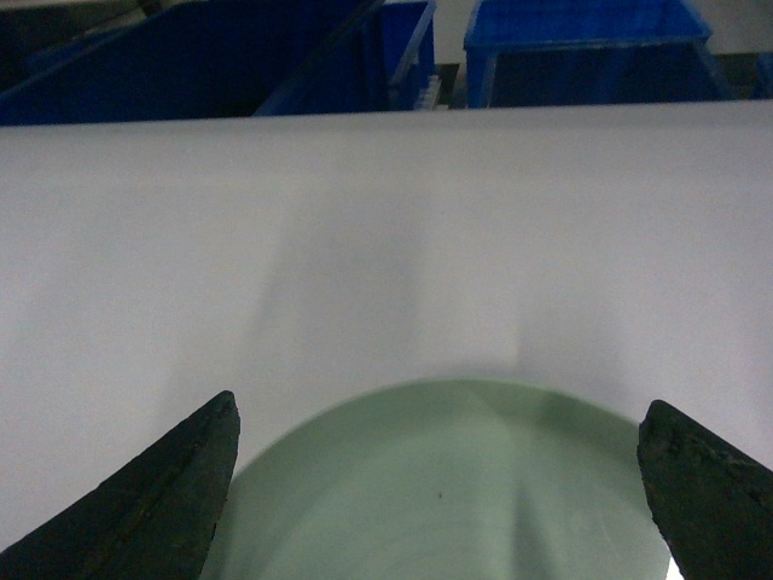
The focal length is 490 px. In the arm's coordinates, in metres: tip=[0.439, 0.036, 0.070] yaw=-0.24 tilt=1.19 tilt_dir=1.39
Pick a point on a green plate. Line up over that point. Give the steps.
Green plate: pixel (447, 482)
Going straight down, the gripper lands at: (455, 507)
Offset right in the picture ≈ -0.002 m
Offset up in the picture ≈ 0.008 m
Picture right, in the arm's axes = (cos(yaw), sin(yaw)) = (cos(-0.24), sin(-0.24)) = (0.971, -0.238)
Picture up, in the arm's axes = (-sin(yaw), cos(yaw)) = (0.238, 0.971)
Move = offset right * picture right + offset up * picture up = -0.002 * (0.971, -0.238) + 0.008 * (0.238, 0.971) = (0.000, 0.008) m
Target = tip + move = (0.439, 0.036) + (0.000, 0.008) = (0.439, 0.044) m
Distance to move = sqrt(0.000^2 + 0.008^2) = 0.008 m
Lined up to begin with (within 0.02 m)? 0.008 < 0.02, so yes
